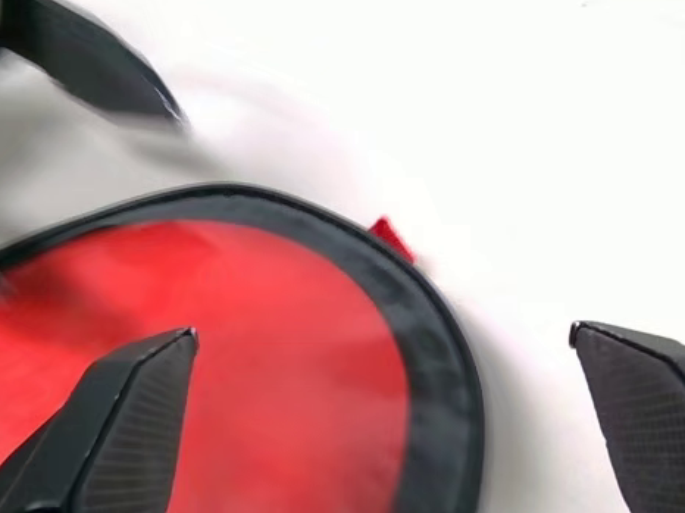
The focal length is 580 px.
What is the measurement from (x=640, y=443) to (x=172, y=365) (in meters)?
0.069

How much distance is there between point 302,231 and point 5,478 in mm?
161

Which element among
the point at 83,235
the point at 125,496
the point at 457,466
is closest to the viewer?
the point at 125,496

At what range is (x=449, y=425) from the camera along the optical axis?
0.156m

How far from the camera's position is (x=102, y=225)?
0.220 meters

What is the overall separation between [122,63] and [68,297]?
8.2 cm

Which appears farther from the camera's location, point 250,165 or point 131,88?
point 250,165

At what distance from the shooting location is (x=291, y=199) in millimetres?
222

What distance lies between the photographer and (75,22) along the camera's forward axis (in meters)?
0.188

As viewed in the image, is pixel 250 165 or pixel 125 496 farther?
pixel 250 165

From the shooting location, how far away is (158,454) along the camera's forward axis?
0.259 feet

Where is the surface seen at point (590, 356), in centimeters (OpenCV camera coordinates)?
(4.2, 1.7, 9.8)

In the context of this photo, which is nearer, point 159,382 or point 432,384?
point 159,382

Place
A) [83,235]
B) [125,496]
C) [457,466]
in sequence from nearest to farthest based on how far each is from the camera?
[125,496]
[457,466]
[83,235]

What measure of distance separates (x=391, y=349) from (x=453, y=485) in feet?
0.148

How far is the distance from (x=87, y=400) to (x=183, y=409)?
1.09 inches

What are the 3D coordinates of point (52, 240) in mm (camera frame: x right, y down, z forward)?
(-110, -6, 216)

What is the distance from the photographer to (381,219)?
9.18 inches

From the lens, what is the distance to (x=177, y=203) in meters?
0.225

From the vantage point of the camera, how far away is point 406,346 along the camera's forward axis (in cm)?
17.6

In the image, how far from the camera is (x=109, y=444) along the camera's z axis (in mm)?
64

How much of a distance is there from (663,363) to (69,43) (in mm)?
193

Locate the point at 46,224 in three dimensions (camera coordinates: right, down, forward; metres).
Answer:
(-0.127, -0.014, 0.244)
